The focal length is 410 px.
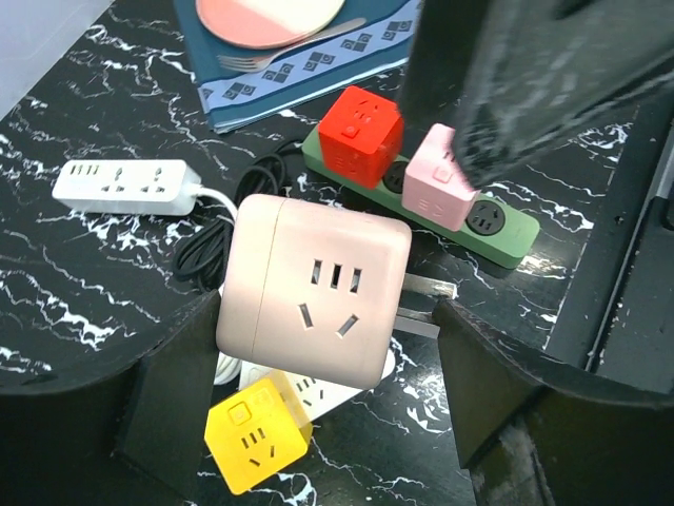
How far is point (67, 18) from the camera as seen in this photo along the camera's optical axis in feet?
1.832

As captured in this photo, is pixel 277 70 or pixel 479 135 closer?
pixel 479 135

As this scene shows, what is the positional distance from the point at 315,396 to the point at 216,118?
1.113ft

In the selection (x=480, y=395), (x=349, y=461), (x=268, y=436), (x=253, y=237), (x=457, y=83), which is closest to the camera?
(x=480, y=395)

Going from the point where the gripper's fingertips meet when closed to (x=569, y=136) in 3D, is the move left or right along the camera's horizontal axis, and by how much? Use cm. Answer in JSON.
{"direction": "right", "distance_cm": 5.1}

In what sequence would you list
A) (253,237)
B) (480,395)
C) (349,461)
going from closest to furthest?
1. (480,395)
2. (253,237)
3. (349,461)

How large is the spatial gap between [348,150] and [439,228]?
12.0 centimetres

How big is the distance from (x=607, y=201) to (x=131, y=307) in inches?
19.60

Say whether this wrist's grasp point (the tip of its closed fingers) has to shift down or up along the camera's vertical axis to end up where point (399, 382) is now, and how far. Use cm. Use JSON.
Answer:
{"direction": "down", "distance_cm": 9.2}

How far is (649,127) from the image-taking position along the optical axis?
43.6cm

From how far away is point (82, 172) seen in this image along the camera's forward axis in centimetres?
44.6

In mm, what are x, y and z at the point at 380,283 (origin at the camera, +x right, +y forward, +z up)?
(13, 126, -8)

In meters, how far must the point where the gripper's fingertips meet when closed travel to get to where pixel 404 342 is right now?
0.242

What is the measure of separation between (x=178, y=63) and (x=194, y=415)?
0.570m

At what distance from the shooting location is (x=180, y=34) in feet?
1.824

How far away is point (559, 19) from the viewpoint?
77 millimetres

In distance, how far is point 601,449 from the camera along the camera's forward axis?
0.044 meters

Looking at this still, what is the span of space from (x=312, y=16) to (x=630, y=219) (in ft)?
1.451

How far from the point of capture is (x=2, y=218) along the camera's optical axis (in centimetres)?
47.7

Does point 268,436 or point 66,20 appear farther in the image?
point 66,20

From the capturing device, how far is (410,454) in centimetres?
34.4

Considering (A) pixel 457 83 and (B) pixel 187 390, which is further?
(A) pixel 457 83

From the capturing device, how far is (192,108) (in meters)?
0.507

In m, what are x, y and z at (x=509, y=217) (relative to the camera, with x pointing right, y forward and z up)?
(0.159, 0.381, 0.036)

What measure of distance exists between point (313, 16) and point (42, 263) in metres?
0.440

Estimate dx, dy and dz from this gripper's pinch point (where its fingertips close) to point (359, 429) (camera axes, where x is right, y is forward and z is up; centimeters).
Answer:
(2.0, 20.7, -13.1)

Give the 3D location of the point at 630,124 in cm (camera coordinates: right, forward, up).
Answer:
(31.4, 43.7, 14.2)
